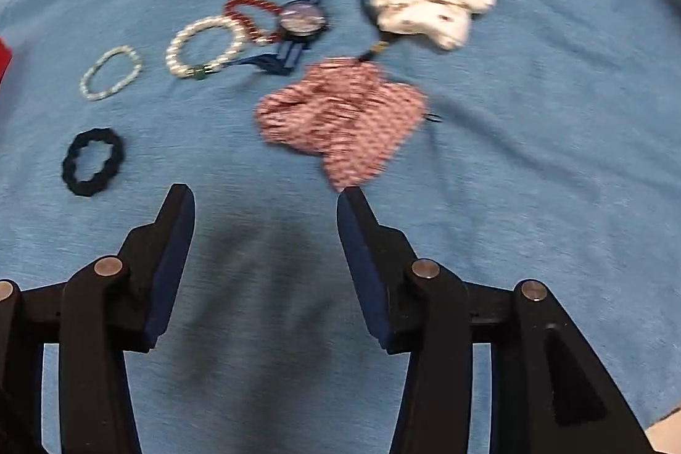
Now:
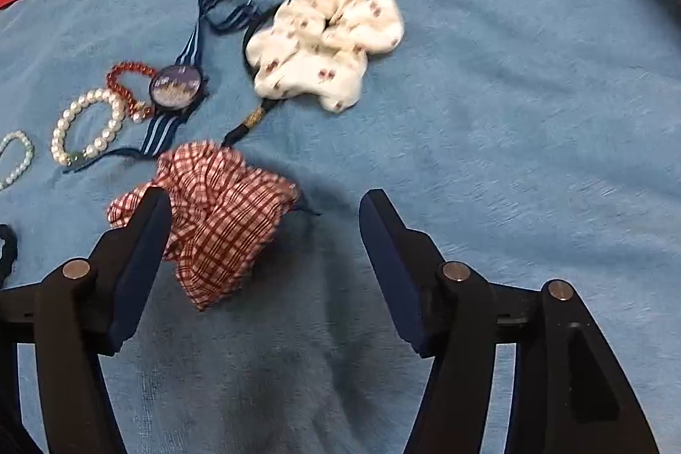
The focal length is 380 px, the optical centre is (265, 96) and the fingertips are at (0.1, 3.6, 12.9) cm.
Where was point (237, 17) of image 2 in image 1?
out of view
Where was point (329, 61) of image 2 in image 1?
[446, 10]
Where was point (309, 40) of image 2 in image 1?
out of view
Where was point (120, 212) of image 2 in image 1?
[276, 105]
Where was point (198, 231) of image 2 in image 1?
[352, 122]
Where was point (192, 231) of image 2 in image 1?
[347, 122]
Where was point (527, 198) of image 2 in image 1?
[588, 133]
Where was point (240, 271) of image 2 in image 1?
[387, 155]
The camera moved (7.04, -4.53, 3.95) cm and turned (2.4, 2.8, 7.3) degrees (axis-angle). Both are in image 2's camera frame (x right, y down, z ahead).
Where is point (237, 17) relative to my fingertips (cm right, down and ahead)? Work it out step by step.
Same point in image 1: out of view, so can't triangulate
Estimated depth ≈ 28.0 cm
Right of the camera = (x − centre x) × depth ÷ focal length = (237 − 265) × 28.0 ÷ 380 = -2.1 cm
Down from the camera = (y − centre y) × depth ÷ focal length = (17 − 96) × 28.0 ÷ 380 = -5.8 cm
Offset = (right, down, depth) − fingertips = (-2.1, -5.8, 28.0) − (0.1, 3.6, 12.9) = (-2.2, -9.4, 15.1) cm
Between the fingers? no
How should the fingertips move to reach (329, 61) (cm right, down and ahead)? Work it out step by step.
Same point in image 1: (446, 10)
Lens distortion: too large to triangulate
Estimated depth ≈ 20.3 cm
Right of the camera = (x − centre x) × depth ÷ focal length = (329 − 265) × 20.3 ÷ 380 = 3.4 cm
Down from the camera = (y − centre y) × depth ÷ focal length = (61 − 96) × 20.3 ÷ 380 = -1.9 cm
Offset = (right, down, depth) − fingertips = (3.4, -1.9, 20.3) − (0.1, 3.6, 12.9) = (3.3, -5.5, 7.4) cm
Between the fingers? no
